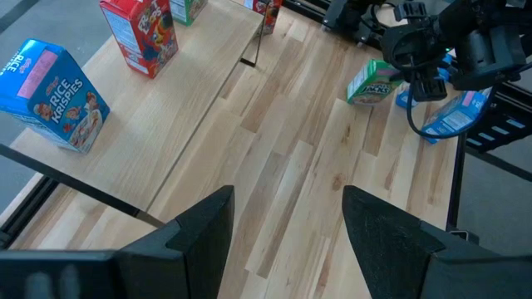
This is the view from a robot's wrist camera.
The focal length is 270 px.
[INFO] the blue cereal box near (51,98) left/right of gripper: left
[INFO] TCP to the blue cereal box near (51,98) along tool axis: 17.8 cm
